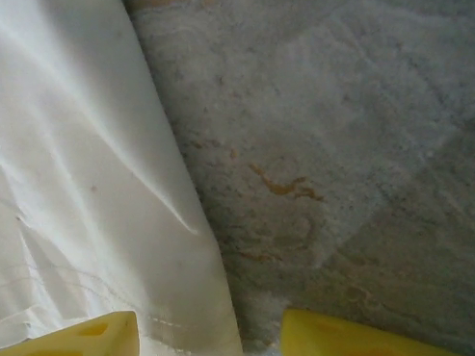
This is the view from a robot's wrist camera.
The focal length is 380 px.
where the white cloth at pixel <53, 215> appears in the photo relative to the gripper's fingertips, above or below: Above.
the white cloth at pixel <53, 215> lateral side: Left.
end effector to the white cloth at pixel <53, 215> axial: 0.035 metres.
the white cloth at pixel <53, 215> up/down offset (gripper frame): Up: 0.012 metres.
